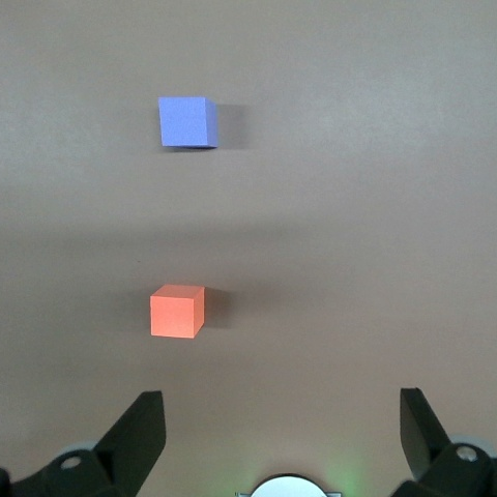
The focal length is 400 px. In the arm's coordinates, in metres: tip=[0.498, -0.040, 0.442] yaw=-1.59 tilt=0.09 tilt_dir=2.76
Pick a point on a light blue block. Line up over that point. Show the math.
Light blue block: at (187, 118)
Spot straight below the gripper: (308, 229)
Gap right in the picture ~ -0.150 m
Gap up in the picture ~ 0.156 m
Picture right, in the arm's axes = (cos(yaw), sin(yaw)) = (cos(-1.59), sin(-1.59)) = (-0.019, -1.000)
Picture up, in the arm's axes = (-sin(yaw), cos(yaw)) = (1.000, -0.019)
Move = gap right * picture right + gap up * picture up = -0.150 * (-0.019, -1.000) + 0.156 * (1.000, -0.019) = (0.159, 0.147) m
Target = tip + move = (0.498, -0.040) + (0.159, 0.147) = (0.657, 0.107) m
Length of the move = sqrt(0.159**2 + 0.147**2) = 0.217 m
Lined up before moving (within 0.02 m)? 0.217 >= 0.02, so no
